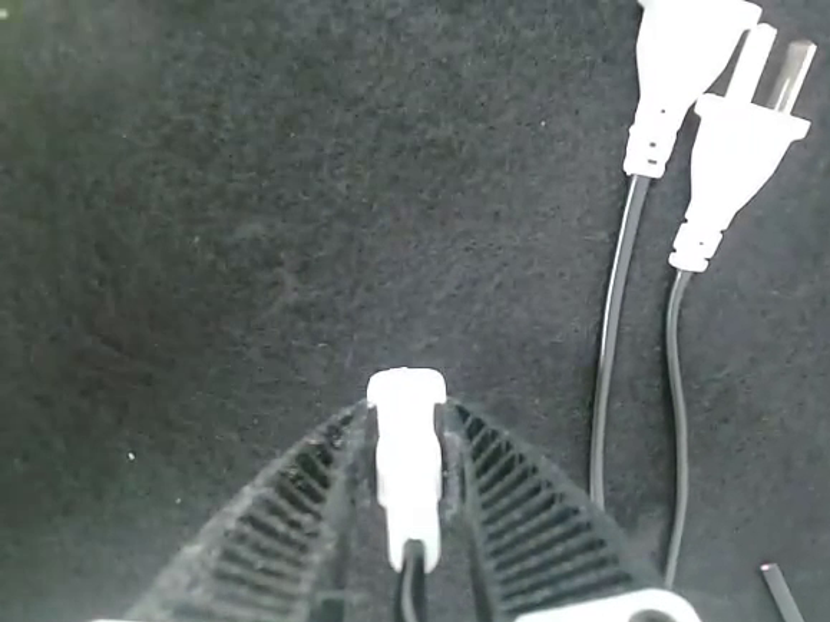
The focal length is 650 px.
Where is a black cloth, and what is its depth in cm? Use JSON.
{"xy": [214, 215], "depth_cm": 14.9}
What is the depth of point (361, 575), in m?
0.170
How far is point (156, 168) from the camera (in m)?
0.145
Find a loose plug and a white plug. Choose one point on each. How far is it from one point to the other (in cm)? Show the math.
Loose plug: at (747, 135), depth ≈ 14.6 cm
White plug: at (407, 480), depth ≈ 12.2 cm
Gap across the image ≈ 10.3 cm
Depth gap = 14.6 - 12.2 = 2.4 cm
Total distance = sqrt(gap across the image^2 + depth gap^2) = sqrt(10.3^2 + 2.4^2) = 10.6 cm
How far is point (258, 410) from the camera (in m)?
0.162
